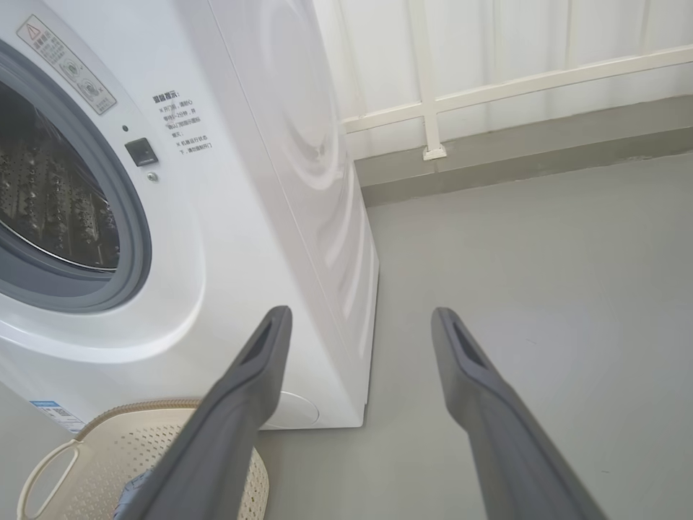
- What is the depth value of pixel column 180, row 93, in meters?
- 0.268 meters.
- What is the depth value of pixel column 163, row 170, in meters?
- 0.324 meters.
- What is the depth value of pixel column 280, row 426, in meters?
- 0.537 meters.
